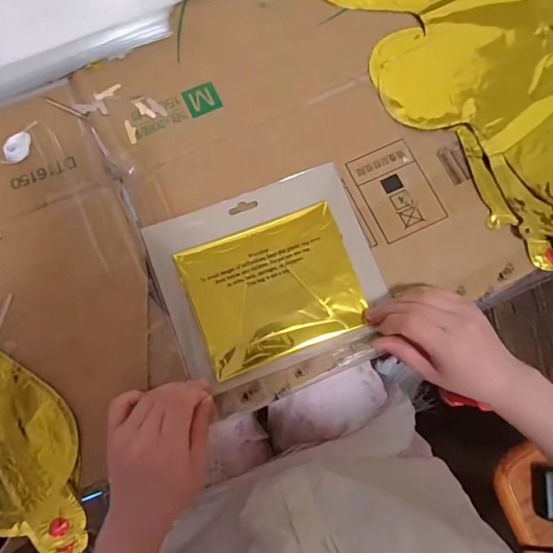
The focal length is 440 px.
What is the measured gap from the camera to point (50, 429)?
36.2 centimetres

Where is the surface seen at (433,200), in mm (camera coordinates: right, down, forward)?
(151, -73, 426)

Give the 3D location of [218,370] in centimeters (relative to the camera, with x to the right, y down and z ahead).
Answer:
(-5.2, 8.2, 38.4)

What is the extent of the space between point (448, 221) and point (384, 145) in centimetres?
9.7

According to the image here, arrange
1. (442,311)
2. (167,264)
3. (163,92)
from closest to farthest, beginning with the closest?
(442,311) → (167,264) → (163,92)

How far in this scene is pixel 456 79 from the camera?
447mm

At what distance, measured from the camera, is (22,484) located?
35.0 cm

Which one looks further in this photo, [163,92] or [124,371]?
[163,92]

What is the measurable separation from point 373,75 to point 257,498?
43.9 cm

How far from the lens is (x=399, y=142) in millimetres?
434

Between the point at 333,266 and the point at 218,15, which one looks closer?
the point at 333,266

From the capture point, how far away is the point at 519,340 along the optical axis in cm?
63.7

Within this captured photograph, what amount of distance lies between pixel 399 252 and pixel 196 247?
0.190m

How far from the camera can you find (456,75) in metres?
0.448

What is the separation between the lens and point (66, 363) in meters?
0.375

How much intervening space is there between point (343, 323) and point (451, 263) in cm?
11.9

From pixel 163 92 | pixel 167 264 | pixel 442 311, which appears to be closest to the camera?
pixel 442 311

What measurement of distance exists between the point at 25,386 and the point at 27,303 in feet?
0.240

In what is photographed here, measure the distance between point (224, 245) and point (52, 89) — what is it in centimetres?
25.4

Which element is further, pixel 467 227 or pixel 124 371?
pixel 467 227

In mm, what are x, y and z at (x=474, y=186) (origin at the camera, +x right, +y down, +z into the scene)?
(192, -87, 429)

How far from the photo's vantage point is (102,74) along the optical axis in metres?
0.450

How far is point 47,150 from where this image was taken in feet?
1.405
